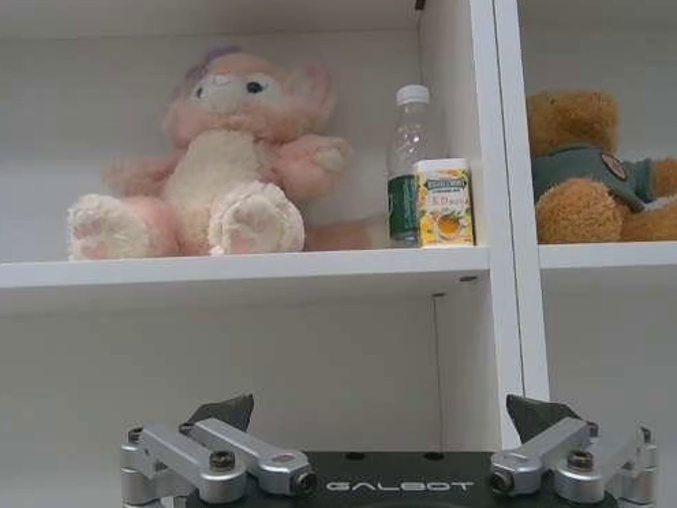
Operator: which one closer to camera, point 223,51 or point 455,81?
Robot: point 455,81
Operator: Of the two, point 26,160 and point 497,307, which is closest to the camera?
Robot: point 497,307
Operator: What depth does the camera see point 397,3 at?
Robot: 63.7 cm
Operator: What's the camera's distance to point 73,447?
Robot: 60.2 cm
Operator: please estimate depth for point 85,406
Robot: 60.9 cm
